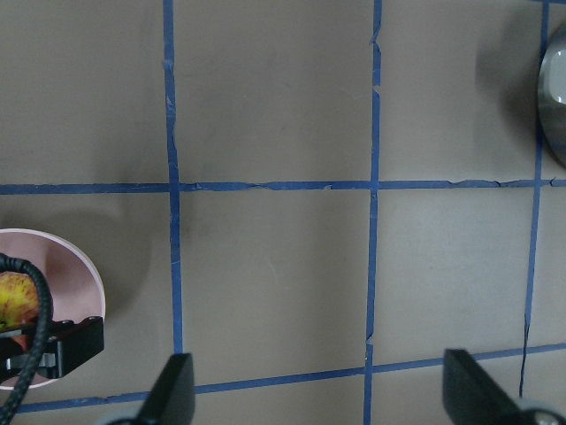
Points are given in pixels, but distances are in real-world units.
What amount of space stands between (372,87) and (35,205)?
0.394m

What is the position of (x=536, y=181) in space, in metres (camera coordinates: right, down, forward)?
(0.336, -0.039, 0.552)

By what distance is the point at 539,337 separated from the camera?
0.584m

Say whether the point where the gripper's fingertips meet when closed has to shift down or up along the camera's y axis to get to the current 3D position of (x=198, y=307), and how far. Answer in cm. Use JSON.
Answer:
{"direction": "down", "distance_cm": 5.3}

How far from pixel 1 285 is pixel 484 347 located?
576 millimetres

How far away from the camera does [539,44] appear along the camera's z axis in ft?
1.733

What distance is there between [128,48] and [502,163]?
47.4 centimetres

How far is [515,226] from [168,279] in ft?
1.492

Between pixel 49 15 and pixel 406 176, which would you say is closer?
pixel 49 15

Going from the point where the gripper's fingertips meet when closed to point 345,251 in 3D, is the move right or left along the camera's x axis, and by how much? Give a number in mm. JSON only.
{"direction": "right", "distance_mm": 59}

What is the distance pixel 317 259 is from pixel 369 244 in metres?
0.069

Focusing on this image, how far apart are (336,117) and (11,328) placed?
37.4cm

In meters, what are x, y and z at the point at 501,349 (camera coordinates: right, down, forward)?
(0.300, 0.196, 0.572)

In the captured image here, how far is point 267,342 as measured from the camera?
19.43 inches

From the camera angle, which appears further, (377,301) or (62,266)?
(377,301)

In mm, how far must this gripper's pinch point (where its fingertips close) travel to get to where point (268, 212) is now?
323

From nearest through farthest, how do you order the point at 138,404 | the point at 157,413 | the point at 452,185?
the point at 157,413 → the point at 138,404 → the point at 452,185

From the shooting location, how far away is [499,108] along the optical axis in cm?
52.6

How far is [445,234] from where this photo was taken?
530 mm

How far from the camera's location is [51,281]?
429 millimetres

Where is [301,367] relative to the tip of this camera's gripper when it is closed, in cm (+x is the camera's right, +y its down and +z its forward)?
(0.5, 13.5, 34.7)

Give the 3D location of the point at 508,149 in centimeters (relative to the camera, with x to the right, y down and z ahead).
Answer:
(29.0, -8.0, 53.6)

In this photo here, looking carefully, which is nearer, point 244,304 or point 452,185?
point 244,304

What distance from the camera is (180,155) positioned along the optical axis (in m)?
0.447

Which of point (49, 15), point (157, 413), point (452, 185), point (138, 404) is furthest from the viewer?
point (452, 185)

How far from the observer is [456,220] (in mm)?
532

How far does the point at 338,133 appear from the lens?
1.586 feet
